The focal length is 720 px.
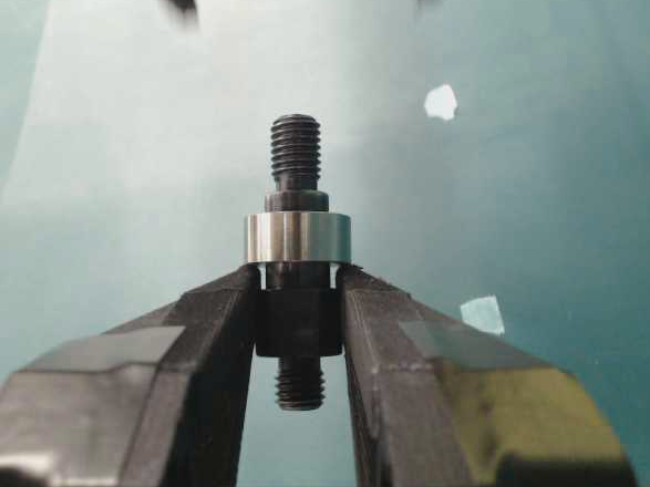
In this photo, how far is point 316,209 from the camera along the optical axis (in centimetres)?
15.5

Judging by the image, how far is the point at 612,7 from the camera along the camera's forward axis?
276mm

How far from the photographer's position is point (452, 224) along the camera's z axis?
24.1 cm

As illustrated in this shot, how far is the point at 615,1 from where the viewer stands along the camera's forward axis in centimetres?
27.7

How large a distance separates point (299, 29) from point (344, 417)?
0.171 m

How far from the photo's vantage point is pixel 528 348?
21.3cm

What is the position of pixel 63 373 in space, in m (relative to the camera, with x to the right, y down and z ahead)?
(-0.027, 0.013, 0.073)

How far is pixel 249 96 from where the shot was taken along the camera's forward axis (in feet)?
0.957

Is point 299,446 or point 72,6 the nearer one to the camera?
point 299,446

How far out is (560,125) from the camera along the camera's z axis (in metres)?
0.253

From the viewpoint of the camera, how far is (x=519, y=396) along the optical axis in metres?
0.069

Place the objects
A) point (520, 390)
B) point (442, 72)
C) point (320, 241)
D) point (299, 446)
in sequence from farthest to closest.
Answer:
point (442, 72) → point (299, 446) → point (320, 241) → point (520, 390)

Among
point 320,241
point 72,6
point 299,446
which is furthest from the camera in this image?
point 72,6

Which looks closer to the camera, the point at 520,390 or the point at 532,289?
the point at 520,390

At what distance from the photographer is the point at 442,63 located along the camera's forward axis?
279mm

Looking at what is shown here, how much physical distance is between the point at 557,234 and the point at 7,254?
20.1cm

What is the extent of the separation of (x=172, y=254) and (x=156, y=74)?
0.308 ft

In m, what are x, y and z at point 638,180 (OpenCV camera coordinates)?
(0.102, -0.020, 0.235)

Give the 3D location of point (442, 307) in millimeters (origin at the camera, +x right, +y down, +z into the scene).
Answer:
(37, 20, 226)

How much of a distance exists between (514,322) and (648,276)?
0.042m

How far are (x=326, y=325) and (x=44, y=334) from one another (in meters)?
0.144

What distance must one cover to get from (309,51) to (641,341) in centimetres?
17.1

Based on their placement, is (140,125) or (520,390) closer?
(520,390)
